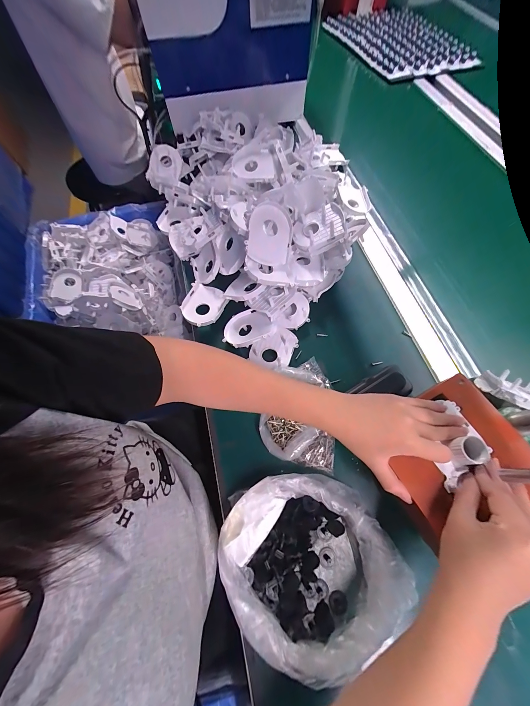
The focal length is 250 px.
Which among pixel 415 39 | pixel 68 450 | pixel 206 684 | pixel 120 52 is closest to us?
pixel 68 450

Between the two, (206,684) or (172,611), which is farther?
(206,684)

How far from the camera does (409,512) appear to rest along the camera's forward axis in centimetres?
30.8

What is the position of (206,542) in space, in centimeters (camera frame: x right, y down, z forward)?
(-7.7, 25.2, 33.5)

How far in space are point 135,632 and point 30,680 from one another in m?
0.063

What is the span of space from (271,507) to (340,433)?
0.377 feet

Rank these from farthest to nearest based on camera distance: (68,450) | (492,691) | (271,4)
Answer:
1. (271,4)
2. (492,691)
3. (68,450)

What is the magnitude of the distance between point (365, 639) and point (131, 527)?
25.7 centimetres

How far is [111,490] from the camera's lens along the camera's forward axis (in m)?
0.212

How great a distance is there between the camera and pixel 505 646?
260mm

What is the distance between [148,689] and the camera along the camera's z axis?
6.61 inches

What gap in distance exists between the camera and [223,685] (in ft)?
1.192

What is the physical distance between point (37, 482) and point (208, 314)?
0.978ft

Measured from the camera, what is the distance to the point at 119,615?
0.188 metres

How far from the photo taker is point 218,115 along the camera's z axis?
50.9cm

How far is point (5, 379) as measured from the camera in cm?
16.9

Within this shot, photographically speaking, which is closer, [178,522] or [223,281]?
[178,522]

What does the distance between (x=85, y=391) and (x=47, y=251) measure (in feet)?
2.134

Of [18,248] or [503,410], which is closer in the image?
[503,410]

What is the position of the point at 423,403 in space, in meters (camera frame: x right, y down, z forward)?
(0.182, 0.058, 0.288)

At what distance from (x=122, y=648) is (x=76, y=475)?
4.72 inches

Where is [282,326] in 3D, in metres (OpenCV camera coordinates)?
(0.029, -0.042, 0.412)

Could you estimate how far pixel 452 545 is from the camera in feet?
0.733
